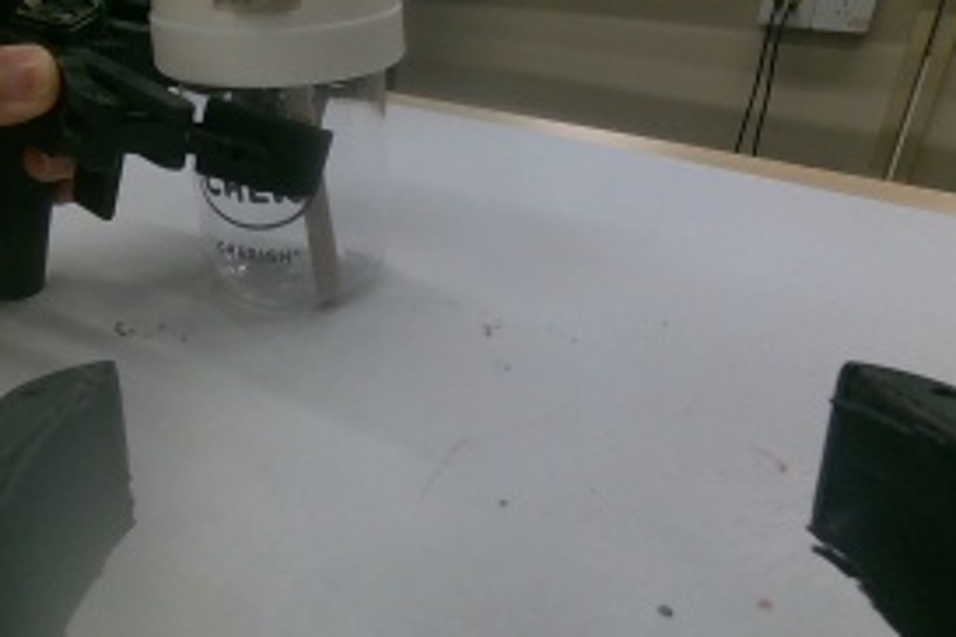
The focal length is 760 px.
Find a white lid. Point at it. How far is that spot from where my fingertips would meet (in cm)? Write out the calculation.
Where the fingertips would meet: pixel (462, 386), depth ≈ 11.2 cm
White lid: pixel (292, 22), depth ≈ 22.4 cm
Forward = object depth - fingertip depth = 22.4 - 11.2 = 11.2 cm
Right of the fingertips ≈ -4.1 cm
Down from the fingertips ≈ -10.1 cm
Distance = √(forward² + right² + down²) = √(11.2² + (-4.1)² + (-10.1)²) = 15.6 cm
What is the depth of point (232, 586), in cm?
17.3
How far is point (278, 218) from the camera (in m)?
0.259
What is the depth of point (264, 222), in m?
0.261
